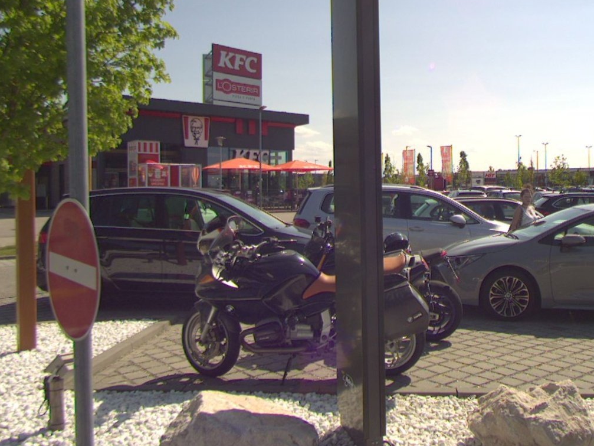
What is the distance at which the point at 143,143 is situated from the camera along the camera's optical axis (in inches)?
1242

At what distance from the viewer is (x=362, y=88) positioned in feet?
9.76

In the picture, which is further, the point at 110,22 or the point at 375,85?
the point at 110,22

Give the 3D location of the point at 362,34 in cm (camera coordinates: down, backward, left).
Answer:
(-96, -302, -35)

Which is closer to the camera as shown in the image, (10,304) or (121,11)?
(121,11)

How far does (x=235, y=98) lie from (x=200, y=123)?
131ft

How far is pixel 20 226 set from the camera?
18.1 ft

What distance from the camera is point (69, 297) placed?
7.92 metres

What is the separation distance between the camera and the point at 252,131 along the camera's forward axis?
41.5 meters

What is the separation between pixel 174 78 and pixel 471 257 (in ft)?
14.7

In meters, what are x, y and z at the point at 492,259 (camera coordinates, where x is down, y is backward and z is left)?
(0.43, -6.96, -2.39)

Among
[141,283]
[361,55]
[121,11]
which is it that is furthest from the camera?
[141,283]

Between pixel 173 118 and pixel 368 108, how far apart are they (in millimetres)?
36547

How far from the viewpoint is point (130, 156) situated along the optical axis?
32.3 m

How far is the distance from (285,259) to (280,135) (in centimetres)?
3896

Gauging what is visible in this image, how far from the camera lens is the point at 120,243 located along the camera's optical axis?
776cm

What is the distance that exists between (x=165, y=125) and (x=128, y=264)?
31508 mm

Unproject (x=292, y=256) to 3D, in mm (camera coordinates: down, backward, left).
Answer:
(256, -4741, 27)

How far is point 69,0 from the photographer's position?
3048 millimetres

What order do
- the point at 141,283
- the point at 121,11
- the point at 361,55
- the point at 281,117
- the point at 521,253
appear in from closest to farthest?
the point at 361,55, the point at 121,11, the point at 521,253, the point at 141,283, the point at 281,117

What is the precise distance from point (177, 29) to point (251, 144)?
38345 mm

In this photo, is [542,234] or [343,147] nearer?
[542,234]

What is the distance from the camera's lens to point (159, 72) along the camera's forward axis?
3.74 m
